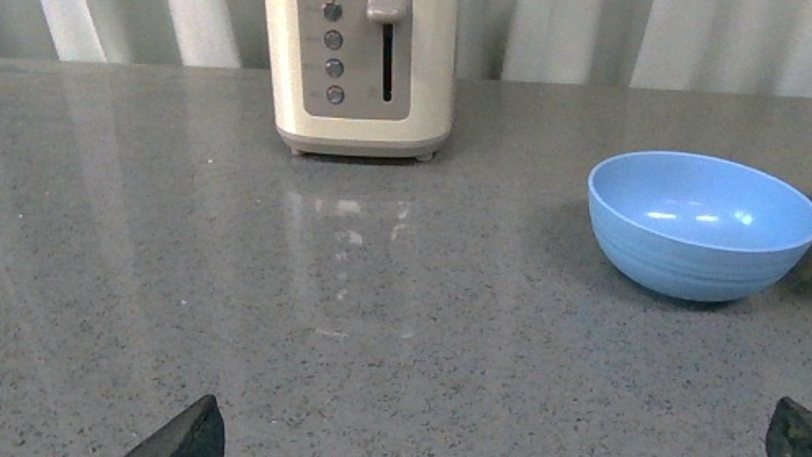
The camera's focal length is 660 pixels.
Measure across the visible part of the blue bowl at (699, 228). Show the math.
Actual size ≈ 11.8 cm
Opposite edges: (590, 210), (809, 246)
Size in pixels = √((809 - 590)² + (246 - 210)²) = 222 px
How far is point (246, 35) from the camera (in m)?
0.788
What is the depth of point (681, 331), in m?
0.372
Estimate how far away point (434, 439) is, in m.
0.296
